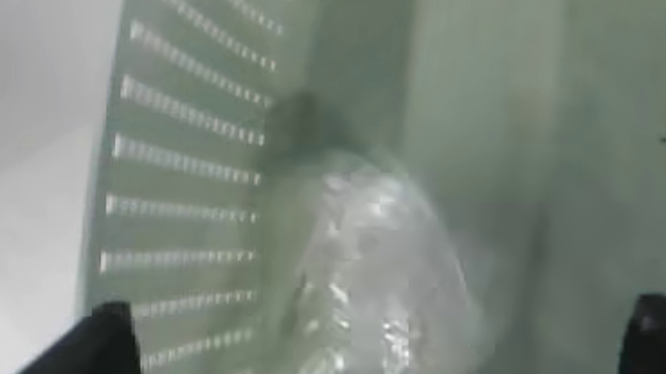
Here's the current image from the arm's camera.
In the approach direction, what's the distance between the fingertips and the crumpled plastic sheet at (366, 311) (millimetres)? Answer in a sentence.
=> That'd be 98 mm.
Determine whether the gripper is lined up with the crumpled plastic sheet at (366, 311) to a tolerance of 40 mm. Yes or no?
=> no
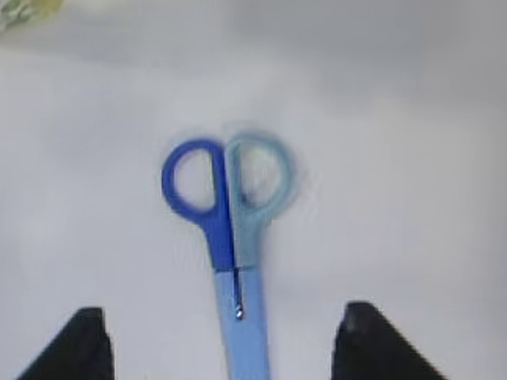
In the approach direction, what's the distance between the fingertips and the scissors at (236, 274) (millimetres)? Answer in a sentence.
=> That'd be 163 mm.
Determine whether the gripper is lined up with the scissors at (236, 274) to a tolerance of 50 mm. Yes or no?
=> no
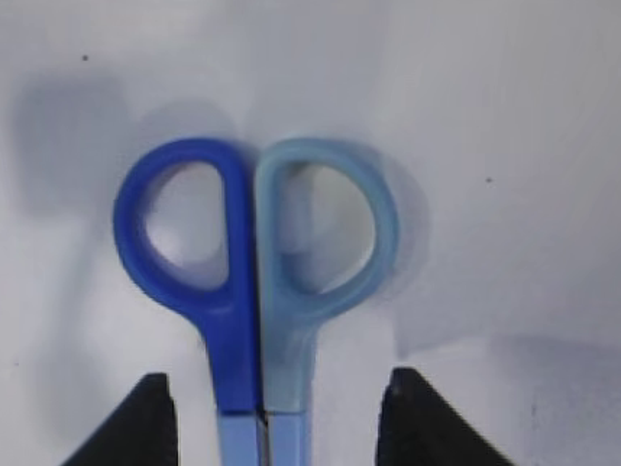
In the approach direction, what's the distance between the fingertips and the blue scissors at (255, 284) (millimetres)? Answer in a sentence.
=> That'd be 22 mm.
